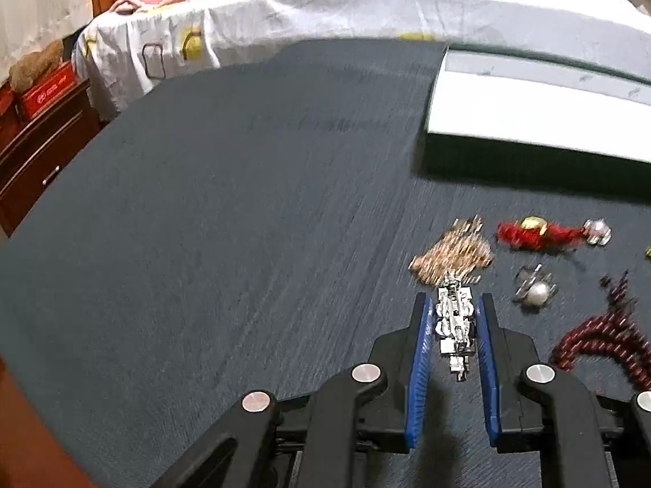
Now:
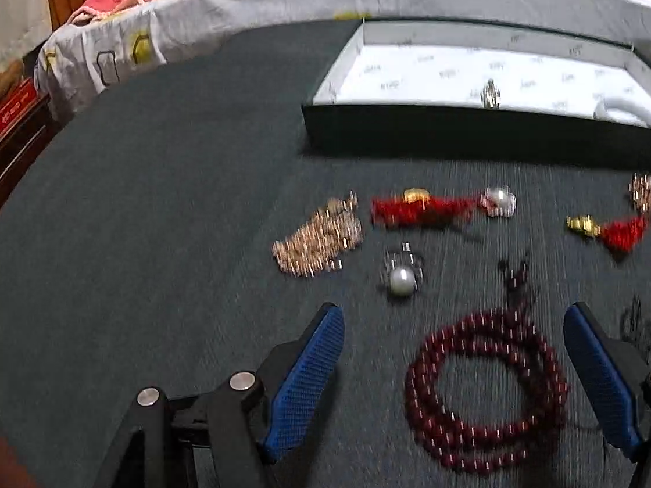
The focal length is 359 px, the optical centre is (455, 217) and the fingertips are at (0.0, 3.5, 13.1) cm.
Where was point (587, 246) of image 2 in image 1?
out of view
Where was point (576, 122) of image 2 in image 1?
out of view
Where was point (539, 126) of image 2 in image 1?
[623, 170]
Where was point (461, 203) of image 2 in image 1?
[570, 231]
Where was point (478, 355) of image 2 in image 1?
[595, 353]
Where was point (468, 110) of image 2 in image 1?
[571, 152]
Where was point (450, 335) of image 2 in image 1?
[576, 338]
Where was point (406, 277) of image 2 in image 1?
[541, 291]
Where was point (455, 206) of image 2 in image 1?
[566, 233]
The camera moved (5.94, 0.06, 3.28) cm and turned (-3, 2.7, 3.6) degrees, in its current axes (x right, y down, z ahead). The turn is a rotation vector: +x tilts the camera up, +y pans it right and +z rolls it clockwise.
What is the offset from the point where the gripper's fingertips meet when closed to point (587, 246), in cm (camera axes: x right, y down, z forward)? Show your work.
Same point in image 1: out of view, so can't triangulate
Depth ≈ 18.7 cm
Right of the camera ≈ 7.3 cm
Down from the camera ≈ 1.6 cm
Offset = (right, down, depth) - fingertips = (7.3, 1.6, 18.7) - (0.0, 3.5, 13.1) = (7.3, -1.9, 5.6) cm
Would the fingertips close on that exact spot? no
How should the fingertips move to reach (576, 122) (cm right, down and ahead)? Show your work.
Same point in image 1: out of view, so can't triangulate
Depth ≈ 21.7 cm
Right of the camera ≈ 7.9 cm
Down from the camera ≈ -6.1 cm
Offset = (right, down, depth) - fingertips = (7.9, -6.1, 21.7) - (0.0, 3.5, 13.1) = (7.9, -9.6, 8.6) cm
Would the fingertips close on that exact spot? no
